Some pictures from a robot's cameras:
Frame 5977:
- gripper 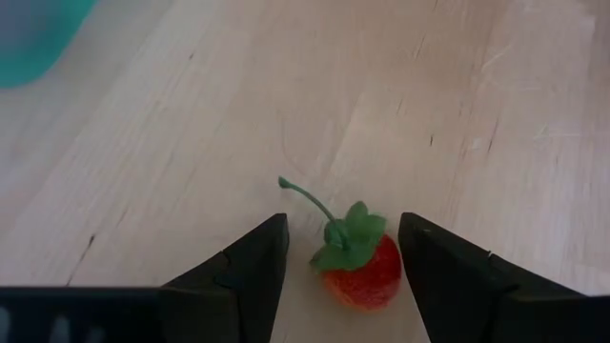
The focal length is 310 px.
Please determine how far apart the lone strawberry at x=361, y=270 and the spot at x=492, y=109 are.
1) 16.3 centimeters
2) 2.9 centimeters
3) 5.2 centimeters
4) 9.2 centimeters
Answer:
4) 9.2 centimeters
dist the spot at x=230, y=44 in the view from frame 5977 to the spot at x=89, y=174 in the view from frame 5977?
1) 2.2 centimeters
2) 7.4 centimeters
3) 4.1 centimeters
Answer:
2) 7.4 centimeters
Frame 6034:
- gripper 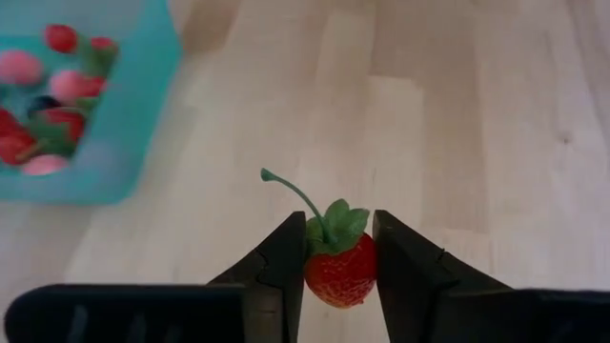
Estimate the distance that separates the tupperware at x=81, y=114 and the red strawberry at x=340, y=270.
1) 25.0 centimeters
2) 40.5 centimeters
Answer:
1) 25.0 centimeters
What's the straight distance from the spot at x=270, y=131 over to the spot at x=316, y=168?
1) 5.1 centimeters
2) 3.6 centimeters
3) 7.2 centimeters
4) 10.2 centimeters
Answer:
1) 5.1 centimeters
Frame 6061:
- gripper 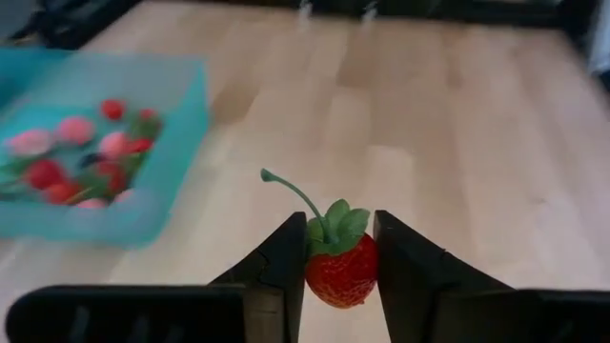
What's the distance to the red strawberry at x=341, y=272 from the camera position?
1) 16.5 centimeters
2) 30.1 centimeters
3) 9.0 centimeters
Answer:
3) 9.0 centimeters
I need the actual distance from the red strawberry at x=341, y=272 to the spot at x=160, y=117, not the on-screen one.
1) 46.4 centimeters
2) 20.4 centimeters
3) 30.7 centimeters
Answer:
3) 30.7 centimeters
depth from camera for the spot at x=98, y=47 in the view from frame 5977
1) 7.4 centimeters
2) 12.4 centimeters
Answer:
2) 12.4 centimeters
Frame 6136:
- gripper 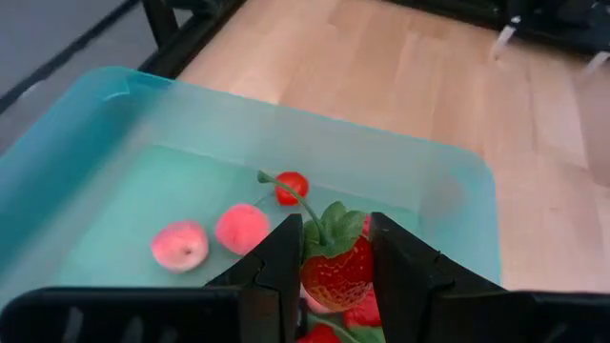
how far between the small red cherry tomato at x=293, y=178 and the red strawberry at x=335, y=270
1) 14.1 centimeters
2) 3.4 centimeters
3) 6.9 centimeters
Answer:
1) 14.1 centimeters
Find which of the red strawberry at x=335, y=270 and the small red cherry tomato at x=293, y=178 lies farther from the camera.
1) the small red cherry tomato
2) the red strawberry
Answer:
1) the small red cherry tomato
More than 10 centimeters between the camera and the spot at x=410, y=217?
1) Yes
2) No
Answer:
1) Yes
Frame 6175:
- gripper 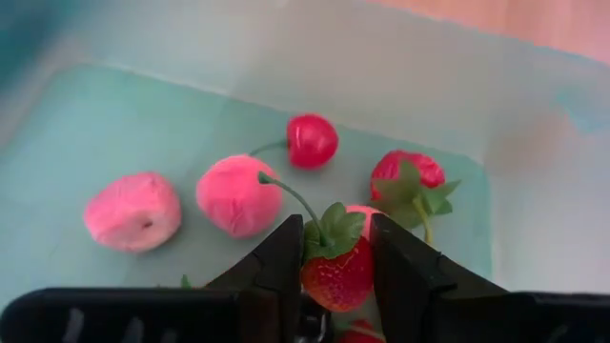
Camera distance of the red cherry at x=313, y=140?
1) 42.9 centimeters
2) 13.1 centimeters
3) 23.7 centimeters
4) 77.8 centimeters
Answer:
2) 13.1 centimeters
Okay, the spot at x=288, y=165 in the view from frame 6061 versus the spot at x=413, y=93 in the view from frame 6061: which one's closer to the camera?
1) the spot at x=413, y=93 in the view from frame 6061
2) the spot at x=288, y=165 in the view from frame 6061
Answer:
2) the spot at x=288, y=165 in the view from frame 6061
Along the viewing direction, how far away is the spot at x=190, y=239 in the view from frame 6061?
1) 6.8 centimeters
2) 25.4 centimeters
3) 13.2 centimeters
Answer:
2) 25.4 centimeters
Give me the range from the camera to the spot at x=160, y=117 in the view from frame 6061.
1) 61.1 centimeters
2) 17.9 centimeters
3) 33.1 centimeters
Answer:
3) 33.1 centimeters
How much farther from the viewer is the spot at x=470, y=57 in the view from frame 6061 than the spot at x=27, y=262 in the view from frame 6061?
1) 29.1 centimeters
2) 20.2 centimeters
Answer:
2) 20.2 centimeters
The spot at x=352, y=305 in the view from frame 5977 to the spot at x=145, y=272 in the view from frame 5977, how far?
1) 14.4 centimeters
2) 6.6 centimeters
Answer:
2) 6.6 centimeters
